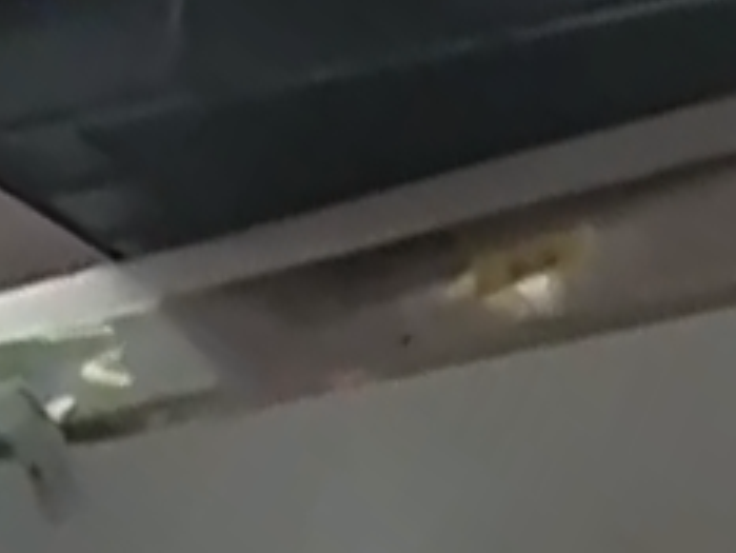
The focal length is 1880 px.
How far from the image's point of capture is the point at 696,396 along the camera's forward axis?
2.08 metres

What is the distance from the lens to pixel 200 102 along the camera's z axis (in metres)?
0.54

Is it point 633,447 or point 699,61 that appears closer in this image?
point 699,61

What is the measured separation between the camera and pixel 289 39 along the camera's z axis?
1.719 feet

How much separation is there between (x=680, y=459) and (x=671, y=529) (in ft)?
0.36

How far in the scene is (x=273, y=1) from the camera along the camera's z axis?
522mm

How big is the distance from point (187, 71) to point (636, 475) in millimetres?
1645

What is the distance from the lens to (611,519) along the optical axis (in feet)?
7.07

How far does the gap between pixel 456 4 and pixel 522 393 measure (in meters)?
1.52

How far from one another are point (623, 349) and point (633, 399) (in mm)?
79

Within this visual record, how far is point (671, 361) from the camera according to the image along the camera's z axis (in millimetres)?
2031

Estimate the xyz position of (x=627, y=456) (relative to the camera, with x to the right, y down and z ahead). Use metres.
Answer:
(0.289, 0.201, 2.100)

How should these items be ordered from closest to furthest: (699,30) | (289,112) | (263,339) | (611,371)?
1. (699,30)
2. (289,112)
3. (263,339)
4. (611,371)

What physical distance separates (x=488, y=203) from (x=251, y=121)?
7.4cm

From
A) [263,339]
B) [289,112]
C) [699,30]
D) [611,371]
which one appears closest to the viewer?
[699,30]

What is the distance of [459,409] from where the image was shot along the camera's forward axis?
6.503 ft

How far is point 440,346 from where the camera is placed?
577mm

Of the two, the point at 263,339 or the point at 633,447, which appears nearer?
the point at 263,339

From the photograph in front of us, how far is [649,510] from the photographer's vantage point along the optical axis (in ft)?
7.06

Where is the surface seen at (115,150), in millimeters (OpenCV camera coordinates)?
(-78, -39, 583)

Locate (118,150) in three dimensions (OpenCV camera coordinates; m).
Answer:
(-0.077, -0.039, 0.585)

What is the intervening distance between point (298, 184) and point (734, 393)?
1.55 meters

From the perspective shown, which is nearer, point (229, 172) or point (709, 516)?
point (229, 172)
